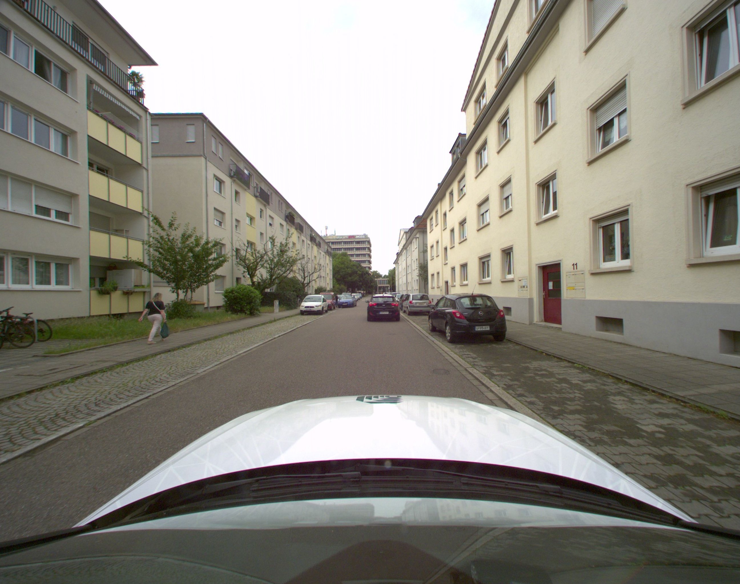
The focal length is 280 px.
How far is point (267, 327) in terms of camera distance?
1358cm

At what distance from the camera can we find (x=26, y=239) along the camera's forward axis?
34.1ft

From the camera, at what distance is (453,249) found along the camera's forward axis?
866 inches

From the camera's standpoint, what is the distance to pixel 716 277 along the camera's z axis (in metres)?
4.94

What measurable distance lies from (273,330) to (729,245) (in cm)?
1385

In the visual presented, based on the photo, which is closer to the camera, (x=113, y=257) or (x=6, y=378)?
(x=6, y=378)

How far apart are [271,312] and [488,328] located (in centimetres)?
1767

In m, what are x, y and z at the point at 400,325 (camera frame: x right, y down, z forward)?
(1.20, 1.64, 13.10)

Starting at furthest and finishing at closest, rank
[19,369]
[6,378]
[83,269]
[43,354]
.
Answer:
[83,269]
[43,354]
[19,369]
[6,378]

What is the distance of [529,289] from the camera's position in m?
11.0

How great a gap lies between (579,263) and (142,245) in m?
17.7

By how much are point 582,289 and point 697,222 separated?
119 inches

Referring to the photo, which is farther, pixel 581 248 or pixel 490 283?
pixel 490 283

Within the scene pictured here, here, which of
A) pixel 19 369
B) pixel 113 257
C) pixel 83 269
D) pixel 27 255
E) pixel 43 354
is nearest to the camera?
pixel 19 369

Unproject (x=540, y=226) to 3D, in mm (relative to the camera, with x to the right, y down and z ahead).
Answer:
(6161, -2347, 10289)

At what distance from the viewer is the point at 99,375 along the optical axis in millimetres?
5805

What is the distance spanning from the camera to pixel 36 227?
10.7m

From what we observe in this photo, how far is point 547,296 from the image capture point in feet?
33.7

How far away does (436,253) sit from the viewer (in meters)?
28.1

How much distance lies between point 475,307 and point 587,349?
2.83 meters

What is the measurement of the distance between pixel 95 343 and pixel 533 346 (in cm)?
1239

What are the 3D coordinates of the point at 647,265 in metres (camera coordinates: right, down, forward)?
(6.07, -0.55, 6.18)

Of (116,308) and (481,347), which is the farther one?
(116,308)
